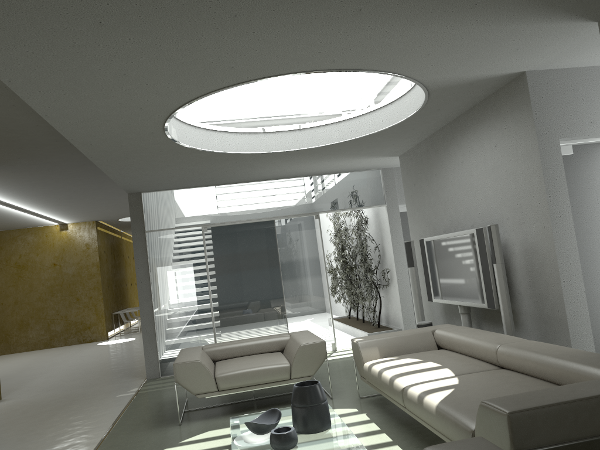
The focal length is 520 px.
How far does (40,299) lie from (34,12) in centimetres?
1315

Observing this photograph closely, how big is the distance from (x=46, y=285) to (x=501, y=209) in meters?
12.7

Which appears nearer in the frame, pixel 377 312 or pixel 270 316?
pixel 270 316

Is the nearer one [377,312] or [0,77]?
[0,77]

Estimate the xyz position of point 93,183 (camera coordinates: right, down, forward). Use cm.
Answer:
(-378, -76, 951)

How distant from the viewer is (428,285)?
6.32m

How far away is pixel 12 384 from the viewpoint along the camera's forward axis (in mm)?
8546

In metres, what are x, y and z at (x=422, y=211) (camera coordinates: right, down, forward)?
(1.61, -0.18, 6.82)

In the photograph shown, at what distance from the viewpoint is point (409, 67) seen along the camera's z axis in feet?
12.9

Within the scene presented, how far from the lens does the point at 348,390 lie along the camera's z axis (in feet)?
17.5

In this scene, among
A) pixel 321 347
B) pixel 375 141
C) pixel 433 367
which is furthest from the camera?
pixel 375 141

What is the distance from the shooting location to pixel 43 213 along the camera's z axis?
1211 cm

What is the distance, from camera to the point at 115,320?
1546 centimetres

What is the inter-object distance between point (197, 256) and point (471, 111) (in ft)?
14.3

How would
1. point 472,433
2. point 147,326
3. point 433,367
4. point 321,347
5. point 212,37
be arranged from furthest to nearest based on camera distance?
point 147,326
point 321,347
point 433,367
point 212,37
point 472,433

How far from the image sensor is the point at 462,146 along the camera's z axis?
18.3ft

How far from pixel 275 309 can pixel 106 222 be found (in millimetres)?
9235

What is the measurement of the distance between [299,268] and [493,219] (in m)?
3.43

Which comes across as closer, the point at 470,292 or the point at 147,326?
the point at 470,292

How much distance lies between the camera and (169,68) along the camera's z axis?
3.38m

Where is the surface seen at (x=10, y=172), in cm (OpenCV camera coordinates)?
(-442, -80, 793)

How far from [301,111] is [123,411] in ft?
12.5

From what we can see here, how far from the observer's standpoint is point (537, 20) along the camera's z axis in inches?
132
